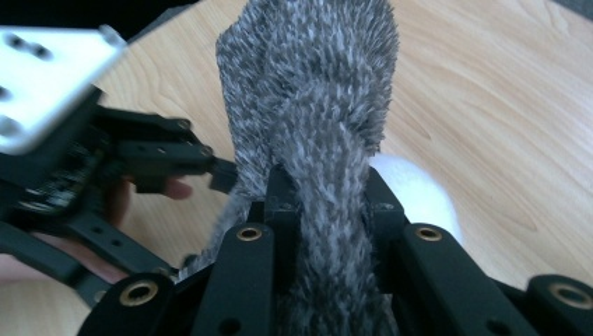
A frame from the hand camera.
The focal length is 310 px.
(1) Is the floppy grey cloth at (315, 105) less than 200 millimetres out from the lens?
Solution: yes
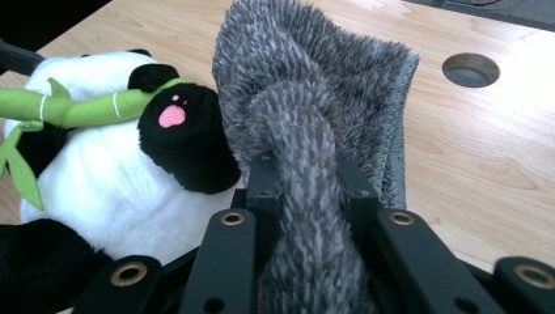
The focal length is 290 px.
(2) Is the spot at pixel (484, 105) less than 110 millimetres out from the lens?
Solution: no
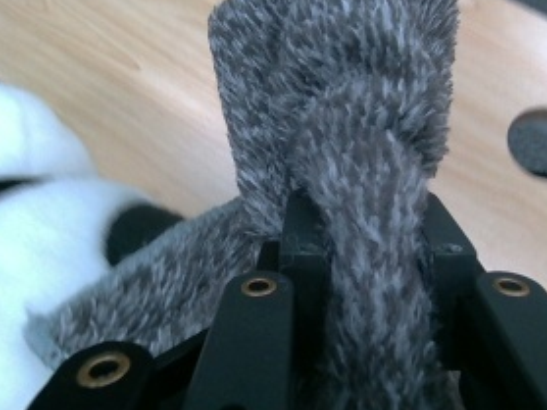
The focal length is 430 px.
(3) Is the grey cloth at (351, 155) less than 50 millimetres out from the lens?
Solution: no
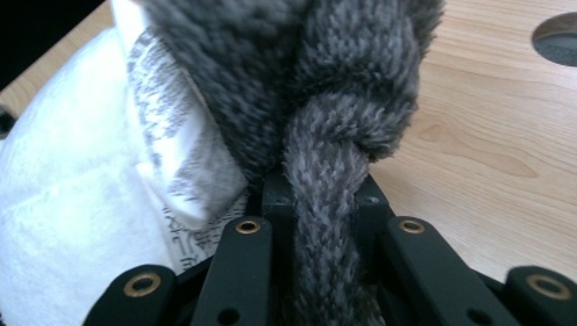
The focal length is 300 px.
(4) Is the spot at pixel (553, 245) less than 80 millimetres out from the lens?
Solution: no
